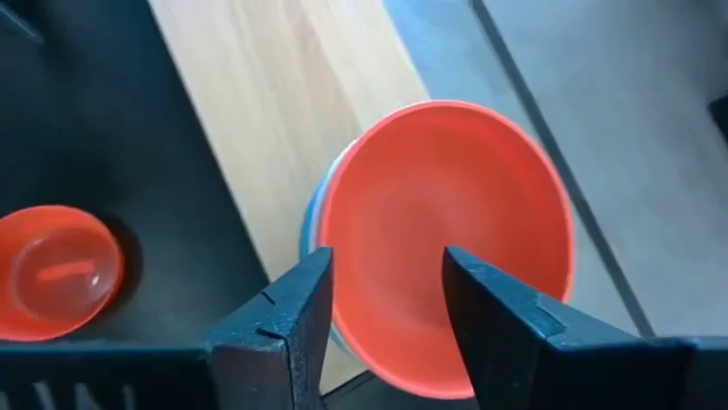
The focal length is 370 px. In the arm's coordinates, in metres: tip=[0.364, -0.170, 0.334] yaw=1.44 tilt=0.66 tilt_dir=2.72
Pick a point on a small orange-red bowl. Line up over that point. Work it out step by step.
Small orange-red bowl: at (61, 260)
Spot straight below the gripper: (309, 298)
Error right in the image ≈ -0.254 m
Error up in the image ≈ 0.035 m
Image right, in the arm's axes = (cos(yaw), sin(yaw)) = (cos(1.44), sin(1.44)) = (0.130, 0.991)
Image up, in the arm's axes = (-sin(yaw), cos(yaw)) = (-0.991, 0.130)
Move = error right × image right + error up × image up = -0.254 × (0.130, 0.991) + 0.035 × (-0.991, 0.130) = (-0.068, -0.247) m
Goal = tip + move = (0.364, -0.170) + (-0.068, -0.247) = (0.296, -0.417) m
Distance to move = √((-0.068)² + (-0.247)²) = 0.256 m
Lined up already (within 0.02 m)? 0.256 ≥ 0.02, so no
